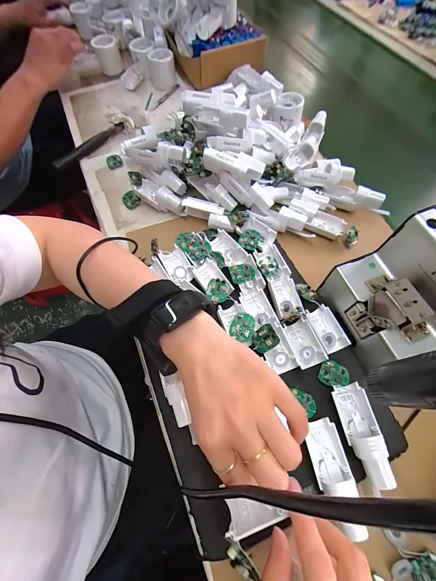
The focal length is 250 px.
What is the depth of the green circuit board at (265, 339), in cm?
29.7
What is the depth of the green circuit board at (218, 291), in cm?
32.6
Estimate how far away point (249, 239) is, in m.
0.36
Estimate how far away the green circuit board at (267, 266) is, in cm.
34.6
